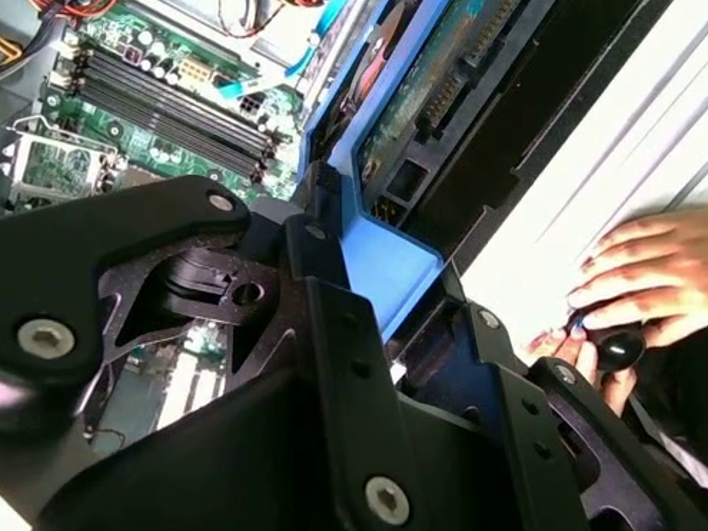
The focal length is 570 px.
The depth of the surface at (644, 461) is 10.4 cm.
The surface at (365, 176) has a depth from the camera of 15.2 cm.
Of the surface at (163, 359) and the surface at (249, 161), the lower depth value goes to the surface at (249, 161).
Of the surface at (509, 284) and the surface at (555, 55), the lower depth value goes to the surface at (555, 55).
